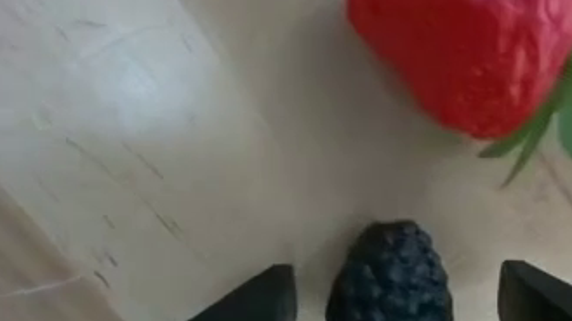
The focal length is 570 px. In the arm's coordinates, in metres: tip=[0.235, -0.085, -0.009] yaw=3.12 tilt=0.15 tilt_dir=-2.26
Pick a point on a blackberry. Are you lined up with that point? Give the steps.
Blackberry: pixel (390, 301)
Spot straight below the gripper: (409, 292)
Error right in the picture ≈ -0.005 m
Error up in the picture ≈ 0.003 m
Picture right, in the arm's axes = (cos(yaw), sin(yaw)) = (cos(3.12), sin(3.12)) = (-1.000, 0.022)
Picture up, in the arm's axes = (-sin(yaw), cos(yaw)) = (-0.022, -1.000)
Move = error right × picture right + error up × picture up = -0.005 × (-1.000, 0.022) + 0.003 × (-0.022, -1.000) = (0.005, -0.003) m
New position = tip + move = (0.235, -0.085) + (0.005, -0.003) = (0.240, -0.088) m
Distance to move = √(0.005² + (-0.003)²) = 0.006 m
Lined up (within 0.02 m)? 0.006 < 0.02, so yes
